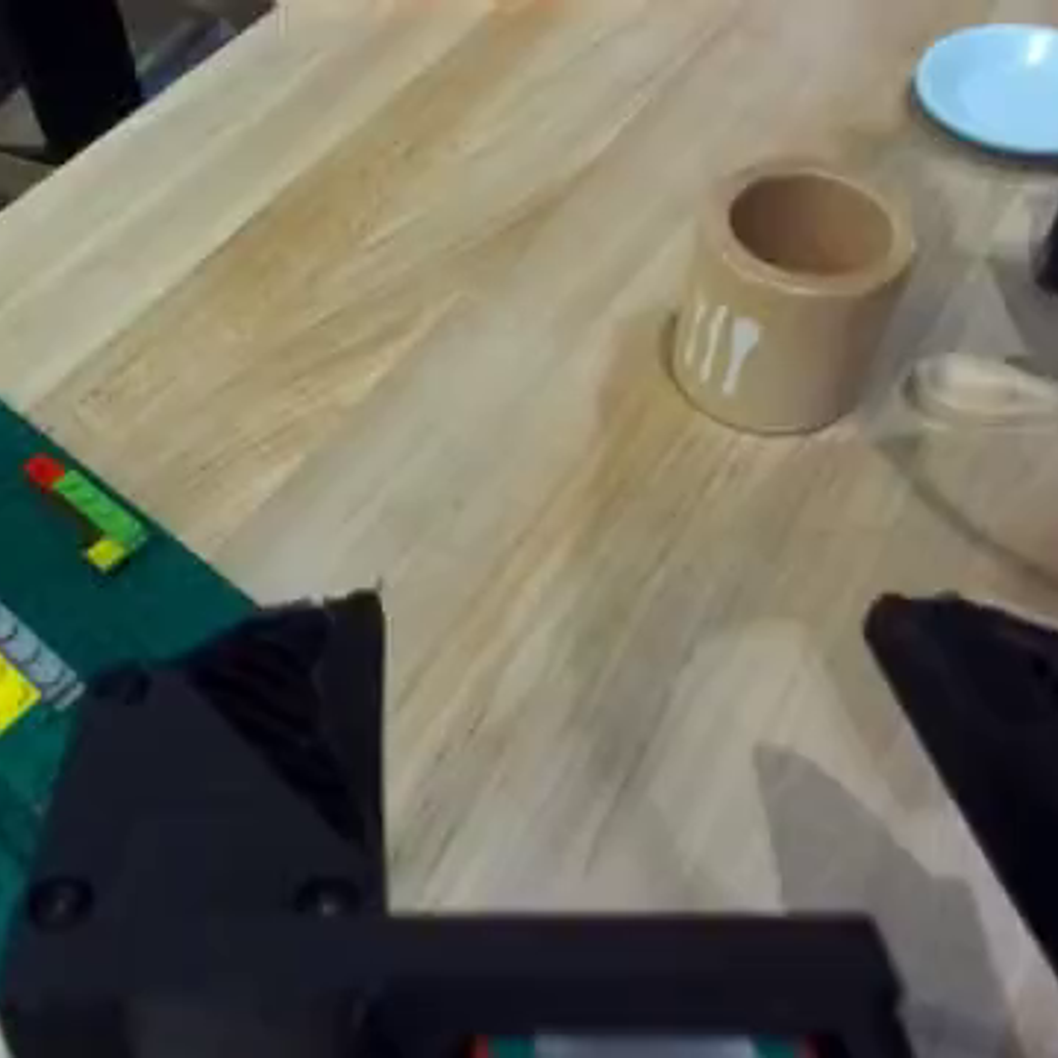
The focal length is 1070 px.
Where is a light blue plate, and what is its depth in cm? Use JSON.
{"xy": [1012, 77], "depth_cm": 41.2}
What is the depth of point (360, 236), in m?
0.393
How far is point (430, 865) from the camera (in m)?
0.259
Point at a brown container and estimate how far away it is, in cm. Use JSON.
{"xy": [809, 248], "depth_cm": 32.3}
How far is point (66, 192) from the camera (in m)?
0.419
